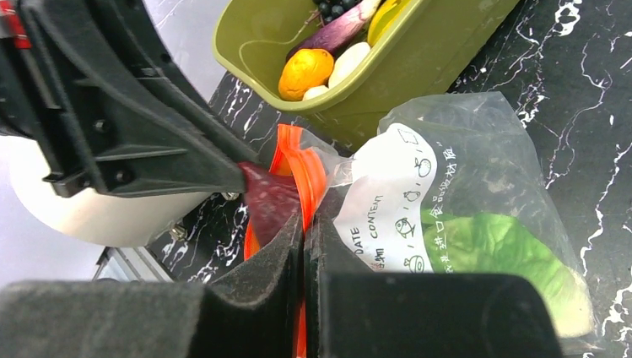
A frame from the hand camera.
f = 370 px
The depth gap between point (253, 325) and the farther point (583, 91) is 30.1 centimetres.
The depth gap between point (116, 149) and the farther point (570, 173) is 13.9 centimetres.
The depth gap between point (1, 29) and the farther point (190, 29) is 55.0 centimetres.
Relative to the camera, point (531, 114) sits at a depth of 37.5 centimetres.
